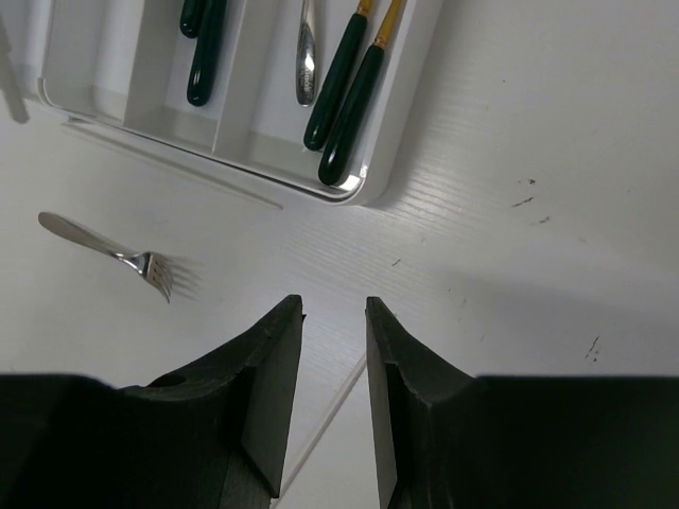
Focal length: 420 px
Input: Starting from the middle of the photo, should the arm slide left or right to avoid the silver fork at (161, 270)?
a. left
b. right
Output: b.
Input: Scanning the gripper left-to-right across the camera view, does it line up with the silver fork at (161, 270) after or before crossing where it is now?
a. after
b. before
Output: b.
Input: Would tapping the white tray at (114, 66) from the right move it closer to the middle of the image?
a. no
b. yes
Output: a.
